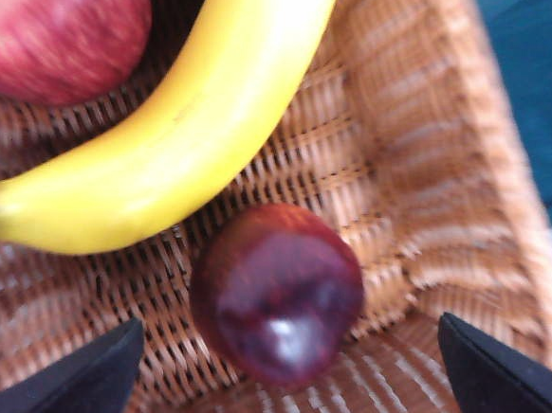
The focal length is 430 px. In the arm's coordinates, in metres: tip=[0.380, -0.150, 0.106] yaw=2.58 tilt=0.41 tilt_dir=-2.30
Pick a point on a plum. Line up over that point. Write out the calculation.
Plum: pixel (279, 295)
Where the gripper would land: (294, 322)
Offset right in the image ~ -0.004 m
Offset up in the image ~ 0.008 m
Image right, in the arm's axes = (cos(yaw), sin(yaw)) = (cos(2.58), sin(2.58)) = (-0.846, 0.533)
Image up, in the arm's axes = (-sin(yaw), cos(yaw)) = (-0.533, -0.846)
Move = offset right * image right + offset up * image up = -0.004 * (-0.846, 0.533) + 0.008 * (-0.533, -0.846) = (-0.001, -0.009) m
New position = tip + move = (0.380, -0.150) + (-0.001, -0.009) = (0.379, -0.159) m
Distance to move = sqrt((-0.001)**2 + (-0.009)**2) = 0.009 m
Lined up already (within 0.02 m)? 0.009 < 0.02, so yes
